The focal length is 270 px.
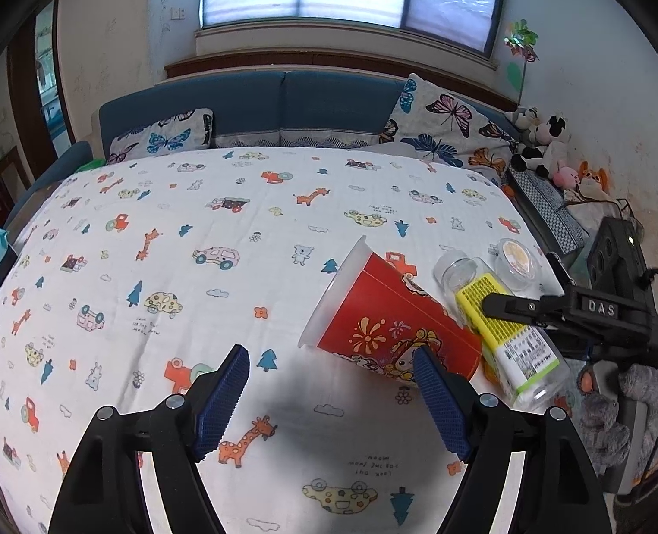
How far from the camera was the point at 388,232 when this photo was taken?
11.89 inches

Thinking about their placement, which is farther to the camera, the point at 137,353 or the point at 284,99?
the point at 284,99

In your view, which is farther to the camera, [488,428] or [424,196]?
[424,196]

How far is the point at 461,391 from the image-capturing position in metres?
0.077

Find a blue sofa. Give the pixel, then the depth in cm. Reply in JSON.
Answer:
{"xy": [286, 102], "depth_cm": 95.2}

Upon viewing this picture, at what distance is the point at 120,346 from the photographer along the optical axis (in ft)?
0.594

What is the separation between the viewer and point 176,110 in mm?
921

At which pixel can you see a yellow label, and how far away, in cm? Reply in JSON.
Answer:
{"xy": [502, 331], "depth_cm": 15.4}

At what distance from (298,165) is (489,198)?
33.1 centimetres

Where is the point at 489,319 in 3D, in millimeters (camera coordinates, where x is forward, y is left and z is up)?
(166, -118, -37)

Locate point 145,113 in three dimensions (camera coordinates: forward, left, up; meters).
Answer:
(0.893, 0.879, 0.753)

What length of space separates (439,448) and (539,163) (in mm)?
1242

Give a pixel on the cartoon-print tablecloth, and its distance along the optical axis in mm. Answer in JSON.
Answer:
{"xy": [200, 227], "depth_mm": 284}

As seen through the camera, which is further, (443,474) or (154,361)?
(154,361)

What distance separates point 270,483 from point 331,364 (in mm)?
104

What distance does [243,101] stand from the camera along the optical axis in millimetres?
940

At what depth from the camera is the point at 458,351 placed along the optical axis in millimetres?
151

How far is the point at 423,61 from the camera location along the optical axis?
1.275 m

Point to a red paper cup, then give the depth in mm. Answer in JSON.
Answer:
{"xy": [385, 323], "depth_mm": 150}

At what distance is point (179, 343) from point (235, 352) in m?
0.129

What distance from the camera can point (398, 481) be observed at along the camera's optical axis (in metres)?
0.139
